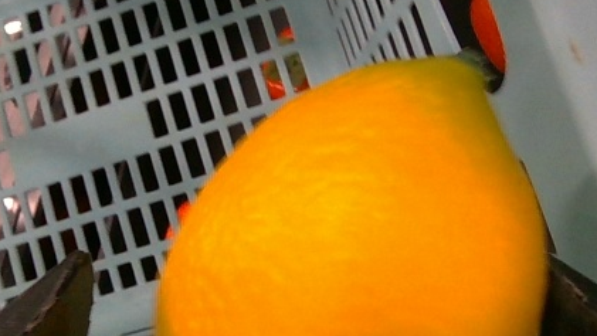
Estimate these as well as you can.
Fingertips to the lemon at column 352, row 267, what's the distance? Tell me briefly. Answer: Right now, the lemon at column 352, row 267 is 0.026 metres from the gripper tips.
